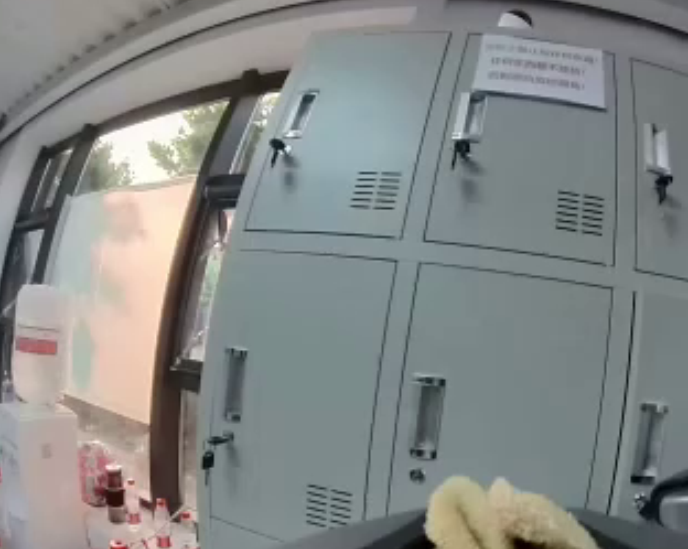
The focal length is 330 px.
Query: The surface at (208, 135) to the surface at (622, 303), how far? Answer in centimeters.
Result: 214.9
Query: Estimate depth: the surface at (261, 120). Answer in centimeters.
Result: 183.3
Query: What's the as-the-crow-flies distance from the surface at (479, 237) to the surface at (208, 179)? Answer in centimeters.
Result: 163.7
